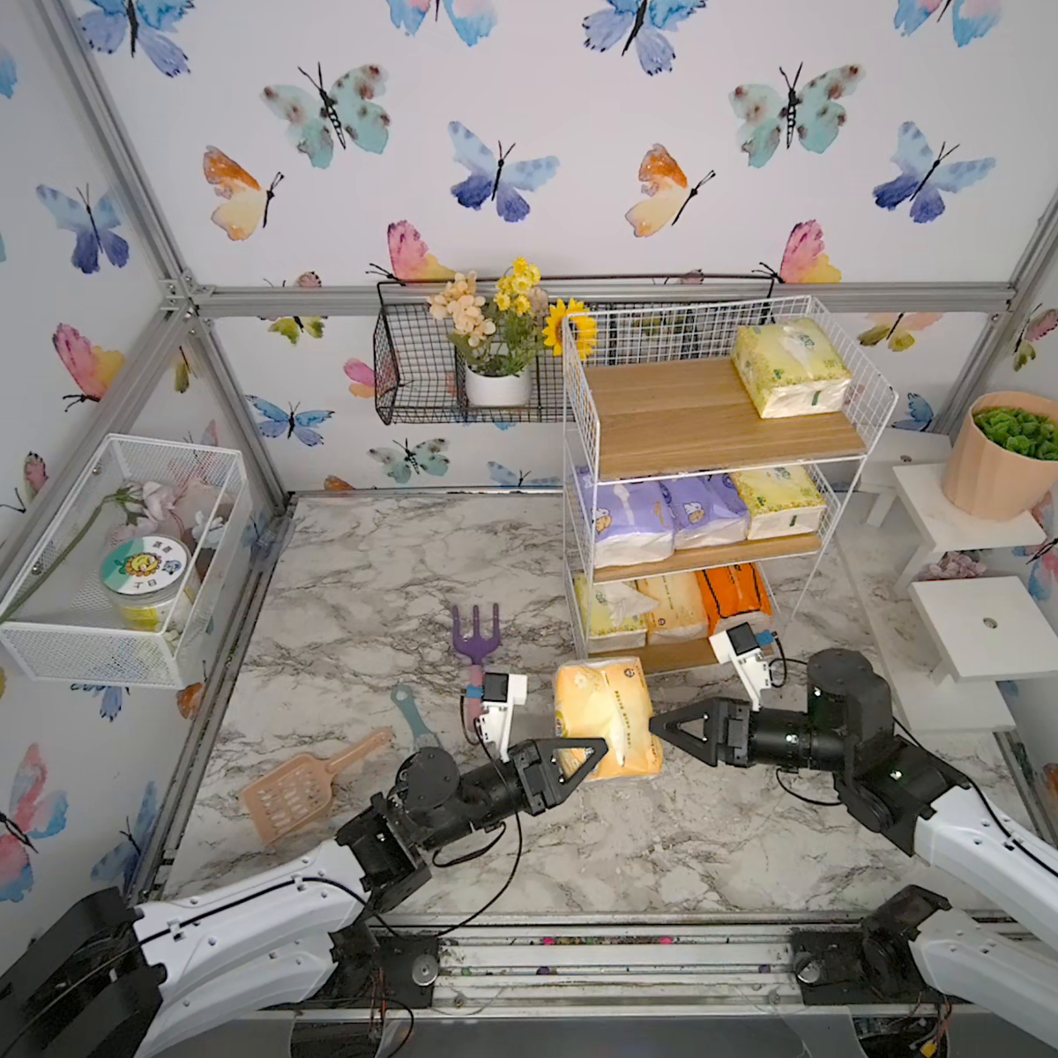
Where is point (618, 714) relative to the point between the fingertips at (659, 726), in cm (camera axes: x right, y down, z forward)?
-4.7, -2.0, -2.8
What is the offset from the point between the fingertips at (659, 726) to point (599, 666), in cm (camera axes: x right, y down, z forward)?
-6.4, -6.6, -0.1
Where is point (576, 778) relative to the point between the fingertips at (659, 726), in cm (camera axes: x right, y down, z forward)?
-9.1, 4.0, -5.0
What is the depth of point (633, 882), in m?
0.82
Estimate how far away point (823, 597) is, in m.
1.09
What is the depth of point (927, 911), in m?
0.66
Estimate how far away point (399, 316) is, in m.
0.95
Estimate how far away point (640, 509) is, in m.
0.79
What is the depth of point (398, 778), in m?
0.59
